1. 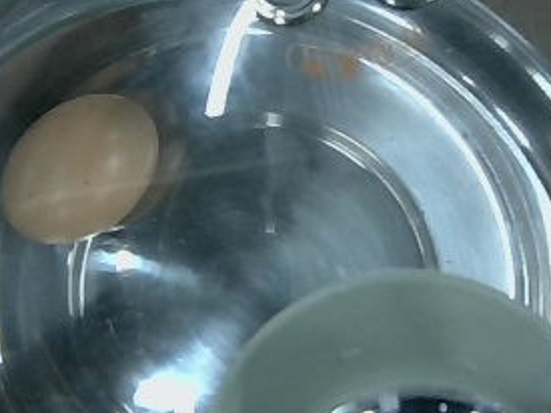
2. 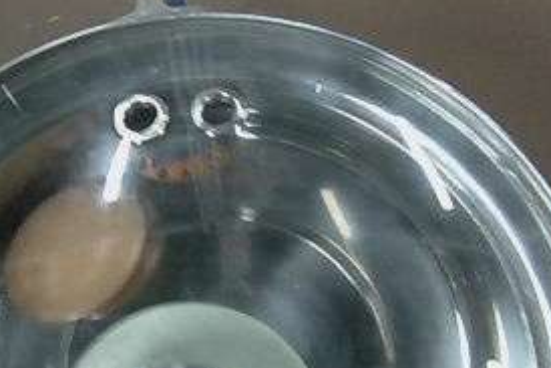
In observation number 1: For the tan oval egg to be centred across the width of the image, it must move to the right.
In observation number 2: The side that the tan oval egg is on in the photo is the left.
